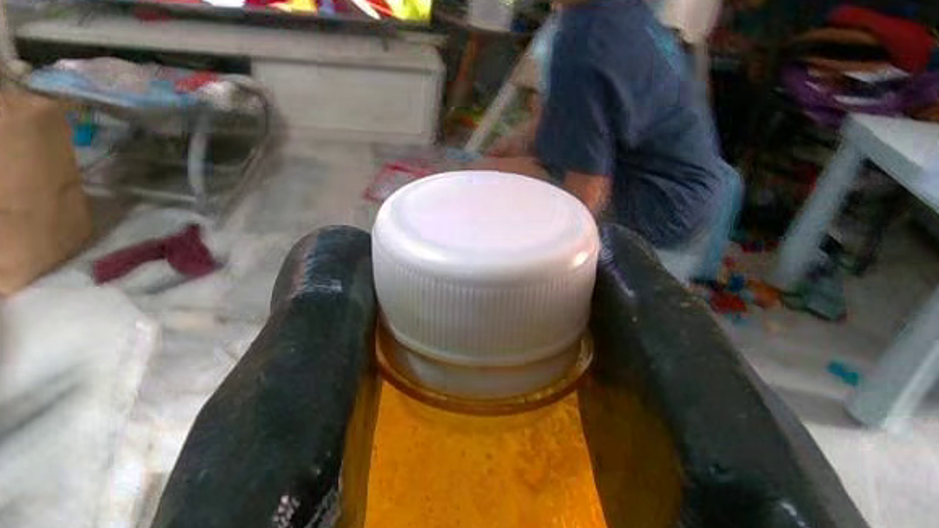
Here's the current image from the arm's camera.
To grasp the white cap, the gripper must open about 26 millimeters.
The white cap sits 71 millimeters from the camera.
